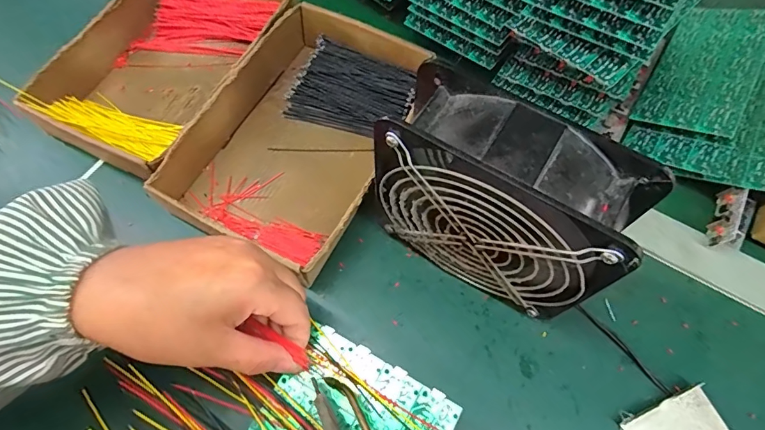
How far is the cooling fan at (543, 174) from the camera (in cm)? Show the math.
Edge pixels: (374, 125), (642, 260)
Physical size ≈ 19.8 cm
Size in pixels = √((642 - 374)² + (260 - 125)²) = 300 px
Focal length ≈ 440 px
Distance = focal length × physical size / size in pixels = 440 × 19.8 / 300 = 29.0 cm
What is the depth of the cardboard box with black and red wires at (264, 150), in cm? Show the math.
Edge pixels: (331, 10), (210, 233)
Physical size ≈ 22.1 cm
Size in pixels = √((331 - 210)² + (233 - 10)²) = 254 px
Distance = focal length × physical size / size in pixels = 440 × 22.1 / 254 = 38.3 cm
